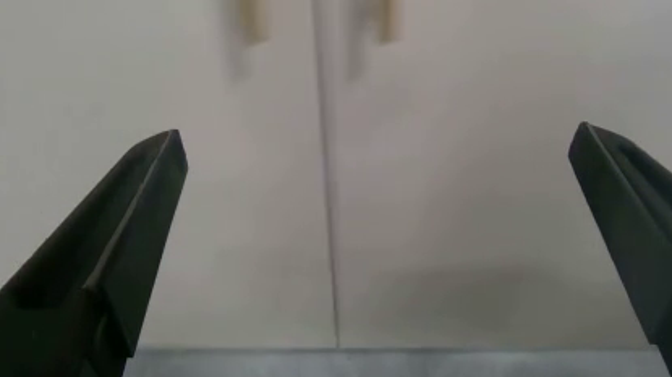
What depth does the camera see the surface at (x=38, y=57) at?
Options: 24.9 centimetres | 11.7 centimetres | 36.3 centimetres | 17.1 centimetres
36.3 centimetres
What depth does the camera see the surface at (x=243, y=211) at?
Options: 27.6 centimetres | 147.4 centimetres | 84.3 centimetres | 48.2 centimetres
48.2 centimetres
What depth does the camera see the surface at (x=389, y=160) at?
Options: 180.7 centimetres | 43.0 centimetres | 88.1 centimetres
43.0 centimetres
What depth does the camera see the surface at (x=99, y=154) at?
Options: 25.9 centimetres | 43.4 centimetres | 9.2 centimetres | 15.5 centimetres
43.4 centimetres
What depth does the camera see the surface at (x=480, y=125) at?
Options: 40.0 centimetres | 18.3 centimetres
40.0 centimetres
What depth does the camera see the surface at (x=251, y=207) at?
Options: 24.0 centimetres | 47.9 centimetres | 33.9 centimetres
47.9 centimetres
